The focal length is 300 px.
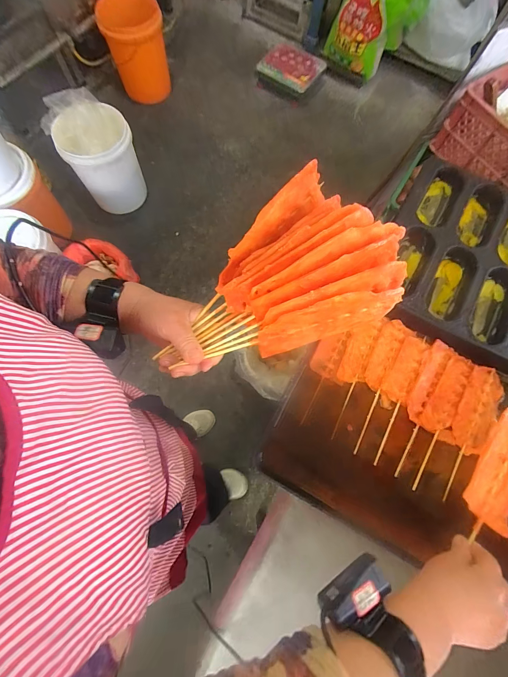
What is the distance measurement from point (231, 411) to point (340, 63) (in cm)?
209.8

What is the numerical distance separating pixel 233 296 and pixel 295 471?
14.22 inches

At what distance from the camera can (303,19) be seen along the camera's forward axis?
73.55 inches

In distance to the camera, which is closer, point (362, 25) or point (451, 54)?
point (362, 25)

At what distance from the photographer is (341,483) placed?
534 millimetres

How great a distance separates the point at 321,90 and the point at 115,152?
1.435 metres

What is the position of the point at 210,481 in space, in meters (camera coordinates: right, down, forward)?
(-0.149, 0.485, 1.017)

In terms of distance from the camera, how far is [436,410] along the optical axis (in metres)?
0.561

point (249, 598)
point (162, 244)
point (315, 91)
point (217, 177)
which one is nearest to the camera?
point (249, 598)

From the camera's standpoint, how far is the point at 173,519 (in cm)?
35.0

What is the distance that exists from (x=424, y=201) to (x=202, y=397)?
3.429 ft

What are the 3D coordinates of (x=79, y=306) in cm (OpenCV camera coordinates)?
(-20.5, -3.8, 35.1)

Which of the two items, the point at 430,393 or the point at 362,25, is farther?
the point at 362,25

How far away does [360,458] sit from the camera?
1.794ft

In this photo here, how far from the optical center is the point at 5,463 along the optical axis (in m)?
0.191

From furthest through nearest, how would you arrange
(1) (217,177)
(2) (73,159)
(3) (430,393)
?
1. (1) (217,177)
2. (2) (73,159)
3. (3) (430,393)

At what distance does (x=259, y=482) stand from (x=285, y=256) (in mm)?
1115

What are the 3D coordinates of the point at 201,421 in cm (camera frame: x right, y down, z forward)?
(-21.4, 33.7, 121.1)

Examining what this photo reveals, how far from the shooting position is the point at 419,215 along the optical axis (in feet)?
2.358

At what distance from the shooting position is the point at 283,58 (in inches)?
69.01

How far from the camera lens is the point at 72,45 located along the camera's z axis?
144.4 cm

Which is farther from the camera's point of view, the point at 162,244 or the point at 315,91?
the point at 315,91

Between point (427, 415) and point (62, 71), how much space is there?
7.276ft
